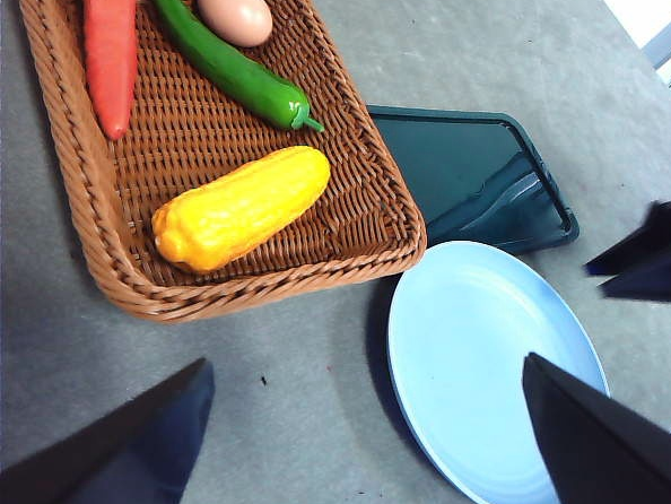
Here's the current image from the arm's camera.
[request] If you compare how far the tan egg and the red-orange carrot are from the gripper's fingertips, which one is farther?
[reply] The tan egg
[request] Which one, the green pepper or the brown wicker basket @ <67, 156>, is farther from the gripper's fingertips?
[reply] The green pepper
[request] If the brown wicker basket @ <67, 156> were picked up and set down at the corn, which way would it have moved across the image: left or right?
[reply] Right
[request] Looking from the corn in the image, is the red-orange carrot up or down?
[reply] Up
